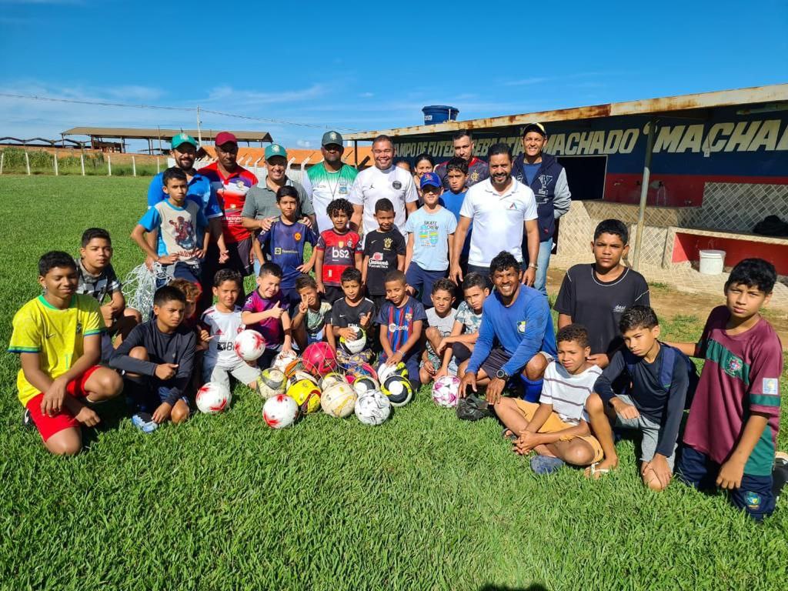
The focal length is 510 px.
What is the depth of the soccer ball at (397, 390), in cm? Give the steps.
Edge pixels: (381, 390), (413, 390)
True size ~ 30.4 cm
Size in pixels = 413 - 381 = 32 px
Depth = focal length * true size / size in pixels = 510 * 30.4 / 32 = 484.5 cm
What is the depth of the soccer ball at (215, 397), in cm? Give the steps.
Edge pixels: (195, 398), (231, 397)
True size ~ 31.6 cm
Size in pixels = sqrt((231 - 195)**2 + (398 - 397)**2) = 36 px
Depth = focal length * true size / size in pixels = 510 * 31.6 / 36 = 447.7 cm
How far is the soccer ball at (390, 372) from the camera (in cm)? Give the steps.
Edge pixels: (377, 374), (405, 367)
True size ~ 29.7 cm
Size in pixels = sqrt((405 - 377)**2 + (374 - 367)**2) = 29 px
Depth = focal length * true size / size in pixels = 510 * 29.7 / 29 = 522.3 cm
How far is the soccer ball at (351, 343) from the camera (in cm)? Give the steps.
Edge pixels: (363, 329), (346, 350)
True size ~ 28.8 cm
Size in pixels = sqrt((363 - 346)**2 + (350 - 329)**2) = 27 px
Depth = focal length * true size / size in pixels = 510 * 28.8 / 27 = 544.0 cm
